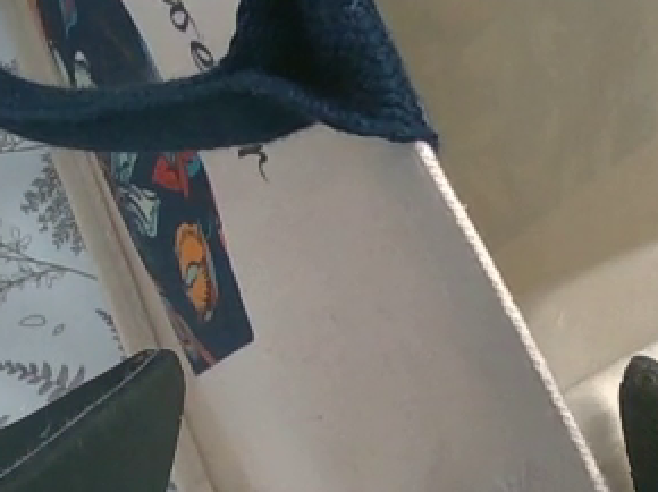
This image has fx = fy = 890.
Q: Check if the spot at pixel 543,221 is closer to camera than the spot at pixel 309,57.
A: No.
Q: Could you estimate how far the spot at pixel 3,377 is from the camera? Give it in inches. Leave out the unit.
A: 12.5
Q: Camera distance of the spot at pixel 500,404? Give it in inches. Leave out the unit.
A: 4.3
Q: I'd like to know the distance between the spot at pixel 309,57 and the spot at pixel 148,386. Give it in inches. Leave out the unit.
A: 2.3
Q: How far back is the spot at pixel 218,477 relative to the spot at pixel 382,119, as seen by the camera? Give it in inches. Leave out the unit.
A: 8.9
Q: how far the spot at pixel 3,377 from the spot at pixel 543,221
Give it in inches. Leave out the unit.
A: 7.6
Q: From the camera, how far is the spot at pixel 148,386? Give it in inches. Leave out the unit.
A: 5.4
